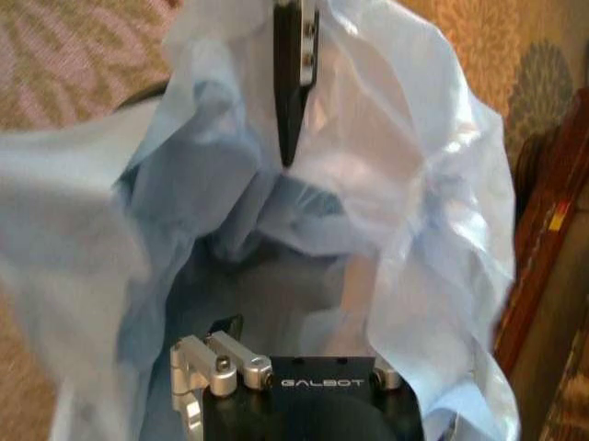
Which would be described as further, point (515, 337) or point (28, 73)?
point (515, 337)

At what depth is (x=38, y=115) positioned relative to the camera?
0.360 metres

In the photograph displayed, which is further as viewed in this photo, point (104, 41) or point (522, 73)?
point (522, 73)

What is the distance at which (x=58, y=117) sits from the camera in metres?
0.368

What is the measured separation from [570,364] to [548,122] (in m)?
0.622

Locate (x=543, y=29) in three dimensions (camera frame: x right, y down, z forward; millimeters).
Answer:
(674, -406, 814)

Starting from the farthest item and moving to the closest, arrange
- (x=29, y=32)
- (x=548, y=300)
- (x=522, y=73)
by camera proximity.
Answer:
(x=522, y=73)
(x=548, y=300)
(x=29, y=32)

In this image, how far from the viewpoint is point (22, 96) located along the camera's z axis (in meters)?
0.352

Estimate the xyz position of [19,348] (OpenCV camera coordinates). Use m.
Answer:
(-0.351, 0.115, 0.377)

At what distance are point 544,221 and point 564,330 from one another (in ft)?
0.642

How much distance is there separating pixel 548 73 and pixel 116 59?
1.052 m

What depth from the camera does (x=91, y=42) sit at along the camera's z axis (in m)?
0.375

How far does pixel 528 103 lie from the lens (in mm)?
799

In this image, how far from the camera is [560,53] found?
85.5 centimetres

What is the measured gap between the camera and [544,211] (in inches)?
26.07

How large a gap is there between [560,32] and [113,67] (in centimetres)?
111.9

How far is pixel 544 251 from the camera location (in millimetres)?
620

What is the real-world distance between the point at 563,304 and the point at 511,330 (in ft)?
0.307

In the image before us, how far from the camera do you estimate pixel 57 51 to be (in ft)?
1.186

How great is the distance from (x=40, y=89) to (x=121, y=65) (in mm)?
93

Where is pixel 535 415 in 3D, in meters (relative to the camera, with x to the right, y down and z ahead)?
(0.404, 0.240, 0.505)

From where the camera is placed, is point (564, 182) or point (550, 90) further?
point (550, 90)

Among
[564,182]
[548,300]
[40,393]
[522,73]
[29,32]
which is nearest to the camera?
[29,32]
